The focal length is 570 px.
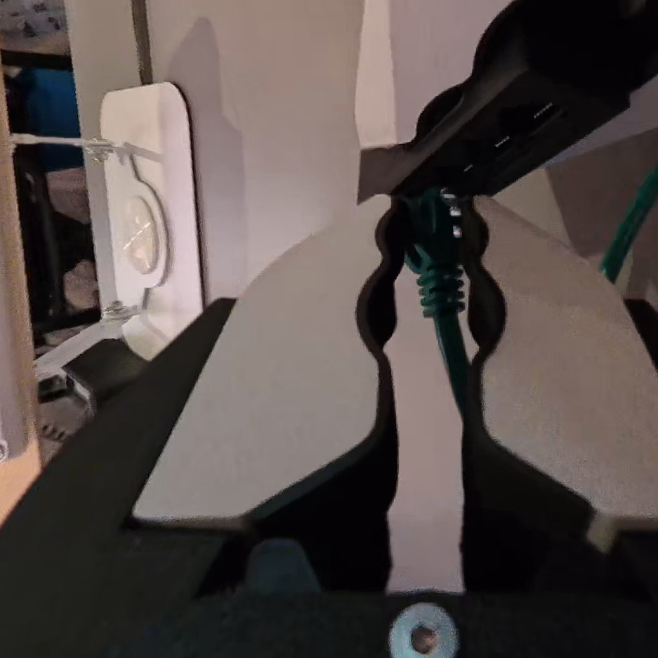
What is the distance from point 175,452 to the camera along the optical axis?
0.077 m

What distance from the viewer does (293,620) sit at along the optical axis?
2.21 inches

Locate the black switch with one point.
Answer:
[519, 117]

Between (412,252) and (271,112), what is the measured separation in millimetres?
222

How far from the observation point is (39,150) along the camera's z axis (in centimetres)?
216.7

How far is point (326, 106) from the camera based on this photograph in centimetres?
27.9

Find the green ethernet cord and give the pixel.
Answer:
[435,278]

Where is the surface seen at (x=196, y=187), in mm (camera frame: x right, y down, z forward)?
(-87, -104, 410)

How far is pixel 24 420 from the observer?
369 mm

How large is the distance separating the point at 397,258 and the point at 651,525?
7.6 cm

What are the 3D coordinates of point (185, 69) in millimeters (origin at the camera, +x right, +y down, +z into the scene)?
(-94, -180, 387)

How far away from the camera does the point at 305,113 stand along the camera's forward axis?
29.4 cm

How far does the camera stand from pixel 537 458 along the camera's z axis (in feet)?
0.222

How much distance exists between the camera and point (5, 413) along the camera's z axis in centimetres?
35.3
